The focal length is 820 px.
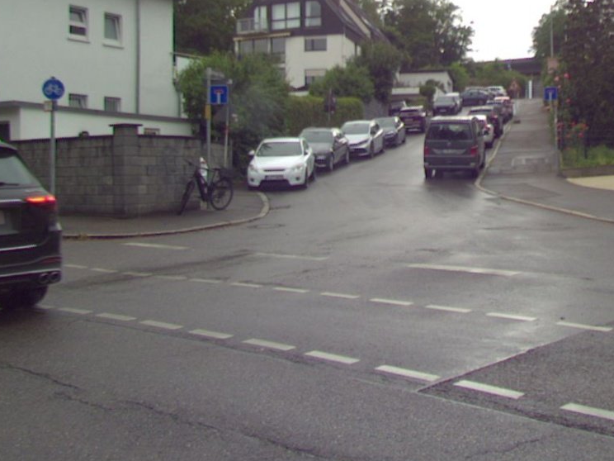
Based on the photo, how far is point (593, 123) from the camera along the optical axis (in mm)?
29616

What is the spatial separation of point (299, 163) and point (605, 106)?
49.1ft

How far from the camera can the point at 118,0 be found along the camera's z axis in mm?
29402

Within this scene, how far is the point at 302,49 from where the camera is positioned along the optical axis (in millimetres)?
68332

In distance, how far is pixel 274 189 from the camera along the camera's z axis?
24.5 meters

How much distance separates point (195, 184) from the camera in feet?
61.0

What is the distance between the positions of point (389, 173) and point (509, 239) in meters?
17.4

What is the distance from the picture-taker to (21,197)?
693cm

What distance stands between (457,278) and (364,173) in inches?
837

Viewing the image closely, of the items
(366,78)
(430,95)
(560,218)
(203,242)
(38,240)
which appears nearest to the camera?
(38,240)

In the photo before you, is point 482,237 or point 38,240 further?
point 482,237

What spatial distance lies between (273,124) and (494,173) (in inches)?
320

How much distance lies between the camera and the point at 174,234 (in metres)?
16.0

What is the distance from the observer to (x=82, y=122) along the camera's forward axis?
79.9 feet

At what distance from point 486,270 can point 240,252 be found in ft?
15.1

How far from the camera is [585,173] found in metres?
25.7

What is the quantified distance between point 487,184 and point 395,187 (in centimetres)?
300

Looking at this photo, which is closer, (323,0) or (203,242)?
(203,242)

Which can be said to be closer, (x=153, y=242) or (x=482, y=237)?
(x=482, y=237)

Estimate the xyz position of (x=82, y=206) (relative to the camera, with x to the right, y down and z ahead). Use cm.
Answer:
(-184, -21, 714)

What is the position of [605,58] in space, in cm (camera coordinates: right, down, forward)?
(1162, -649, 3059)

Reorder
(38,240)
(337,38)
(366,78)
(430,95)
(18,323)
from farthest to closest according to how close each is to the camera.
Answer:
(430,95), (337,38), (366,78), (18,323), (38,240)

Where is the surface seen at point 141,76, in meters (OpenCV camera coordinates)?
(-5.94, -5.46, 30.42)
